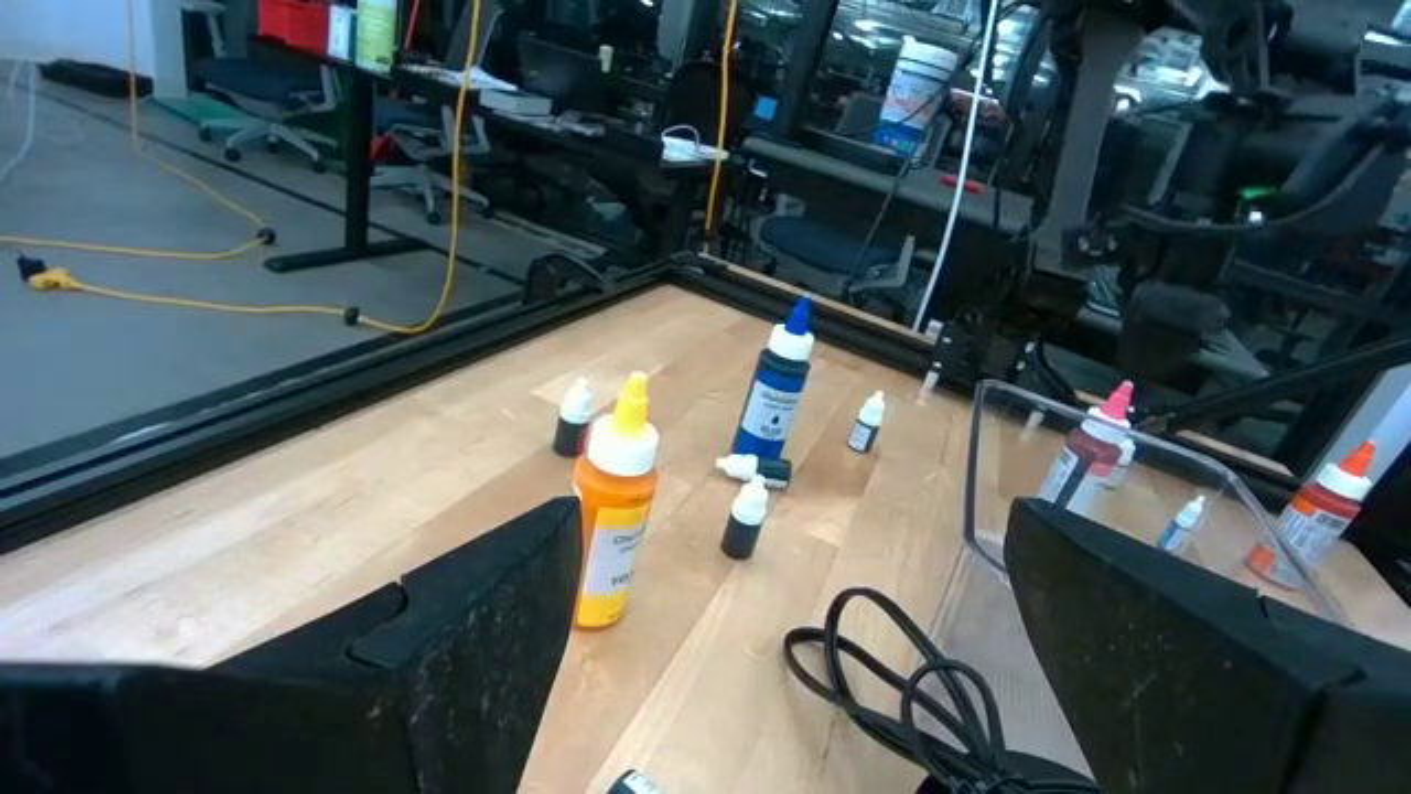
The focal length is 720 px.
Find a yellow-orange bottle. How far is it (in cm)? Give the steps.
Location: (614, 470)
Edges: (581, 499), (649, 502)
Size in the image = √((649 - 581)² + (502 - 499)²) = 68 px
Actual size ≈ 2.8 cm
Distance = focal length × actual size / size in the image = 720 × 2.8 / 68 = 29.6 cm
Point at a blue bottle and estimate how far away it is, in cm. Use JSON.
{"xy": [781, 373], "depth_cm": 44.9}
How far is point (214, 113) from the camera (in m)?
3.61
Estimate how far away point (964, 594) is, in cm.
43.5
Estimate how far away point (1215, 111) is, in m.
0.52
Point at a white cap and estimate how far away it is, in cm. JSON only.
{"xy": [752, 503], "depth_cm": 39.7}
